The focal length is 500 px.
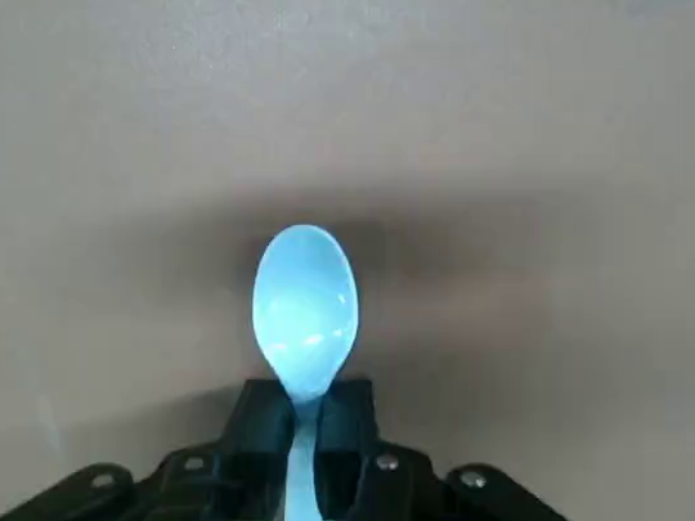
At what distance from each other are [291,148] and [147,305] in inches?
2.69

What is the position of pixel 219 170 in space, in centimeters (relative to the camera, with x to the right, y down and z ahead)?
(-3.9, -2.7, 14.9)

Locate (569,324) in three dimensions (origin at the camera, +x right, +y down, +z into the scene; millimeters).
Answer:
(73, 21, 164)

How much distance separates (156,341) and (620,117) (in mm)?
160

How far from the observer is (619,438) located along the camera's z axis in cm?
17.5

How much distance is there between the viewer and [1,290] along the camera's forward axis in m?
0.156

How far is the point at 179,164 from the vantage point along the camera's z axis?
0.148 meters

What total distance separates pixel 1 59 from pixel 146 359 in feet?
0.326

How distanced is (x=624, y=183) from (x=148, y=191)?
0.478 feet

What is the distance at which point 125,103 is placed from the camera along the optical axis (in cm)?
14.3

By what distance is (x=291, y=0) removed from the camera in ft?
0.450

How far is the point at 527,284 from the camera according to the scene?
16.0cm

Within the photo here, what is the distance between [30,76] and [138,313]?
0.077 metres

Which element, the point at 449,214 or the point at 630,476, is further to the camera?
the point at 630,476

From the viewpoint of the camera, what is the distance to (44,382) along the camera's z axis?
16.5cm

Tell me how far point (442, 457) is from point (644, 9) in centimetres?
15.3

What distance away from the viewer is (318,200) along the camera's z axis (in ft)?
0.497

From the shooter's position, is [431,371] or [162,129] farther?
[431,371]

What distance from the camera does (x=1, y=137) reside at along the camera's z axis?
0.474ft

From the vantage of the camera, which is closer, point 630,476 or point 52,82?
point 52,82

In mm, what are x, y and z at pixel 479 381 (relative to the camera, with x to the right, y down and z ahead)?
(44, 41, 168)
